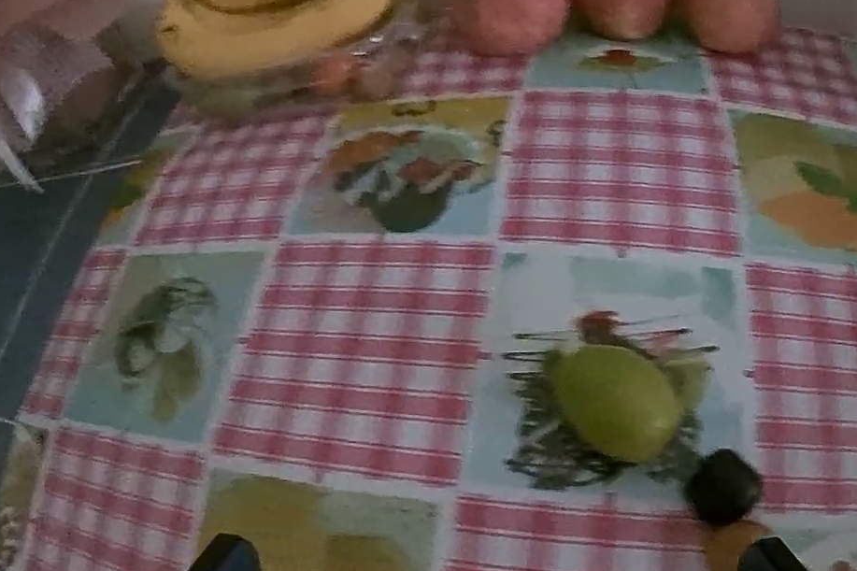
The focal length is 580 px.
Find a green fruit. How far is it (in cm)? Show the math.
Location: (615, 397)
Edges: (573, 350), (662, 450)
Apparent span = sqrt((662 - 573)**2 + (450 - 350)**2) = 134 px
Physical span ~ 5.0 cm
Distance = focal length * physical span / apparent span = 580 * 5.0 / 134 = 21.6 cm
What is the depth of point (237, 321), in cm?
27.9
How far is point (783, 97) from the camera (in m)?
0.306
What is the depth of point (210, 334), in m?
0.278
